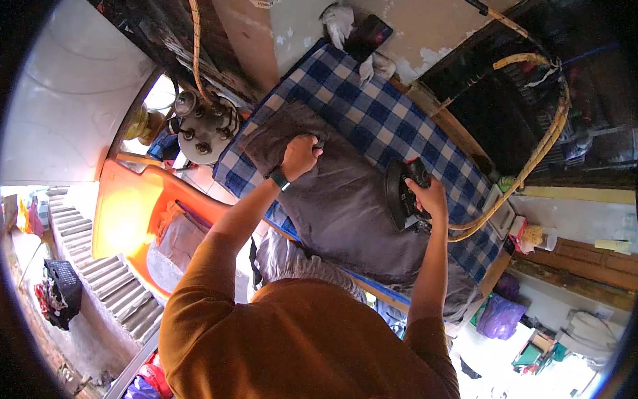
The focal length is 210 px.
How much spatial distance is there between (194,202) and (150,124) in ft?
2.269

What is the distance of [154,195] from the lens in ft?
2.368

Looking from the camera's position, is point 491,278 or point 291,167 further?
point 491,278

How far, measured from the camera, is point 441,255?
1.256ft

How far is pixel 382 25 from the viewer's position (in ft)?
1.278

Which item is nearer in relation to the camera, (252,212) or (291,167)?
(252,212)

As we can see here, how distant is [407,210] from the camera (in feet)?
1.780

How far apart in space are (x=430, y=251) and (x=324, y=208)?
0.895ft

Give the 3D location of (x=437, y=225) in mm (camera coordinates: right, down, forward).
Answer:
(255, 58, 408)

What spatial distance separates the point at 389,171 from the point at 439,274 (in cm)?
30.3

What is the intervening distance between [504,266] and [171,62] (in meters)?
1.695

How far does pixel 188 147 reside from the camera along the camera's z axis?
69.6 cm

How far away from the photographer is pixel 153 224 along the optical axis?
0.791 meters

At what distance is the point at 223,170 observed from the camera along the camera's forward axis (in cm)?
52.9

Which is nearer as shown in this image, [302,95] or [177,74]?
[302,95]

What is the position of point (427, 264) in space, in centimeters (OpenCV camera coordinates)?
(22.5, 13.8, 39.2)

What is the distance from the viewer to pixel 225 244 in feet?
1.148

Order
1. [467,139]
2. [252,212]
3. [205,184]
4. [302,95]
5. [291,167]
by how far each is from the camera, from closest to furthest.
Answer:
[252,212] → [291,167] → [302,95] → [467,139] → [205,184]

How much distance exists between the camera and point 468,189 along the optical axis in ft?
1.898

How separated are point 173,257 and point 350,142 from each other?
0.856 metres

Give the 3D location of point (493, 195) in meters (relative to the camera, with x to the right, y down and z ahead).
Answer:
(0.630, -0.009, 0.583)

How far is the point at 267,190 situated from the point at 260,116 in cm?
23.9

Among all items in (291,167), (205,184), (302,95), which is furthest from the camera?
(205,184)
